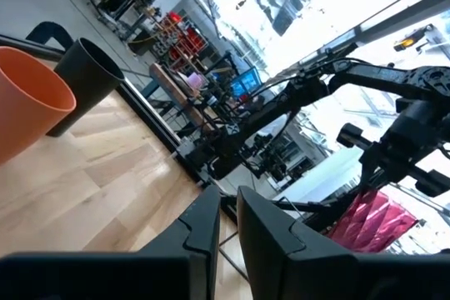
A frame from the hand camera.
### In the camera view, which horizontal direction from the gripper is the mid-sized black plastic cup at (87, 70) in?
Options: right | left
left

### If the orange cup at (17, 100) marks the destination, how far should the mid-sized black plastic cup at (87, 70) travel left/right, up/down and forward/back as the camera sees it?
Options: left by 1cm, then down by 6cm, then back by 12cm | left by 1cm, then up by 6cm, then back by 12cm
left by 1cm, then down by 6cm, then back by 12cm

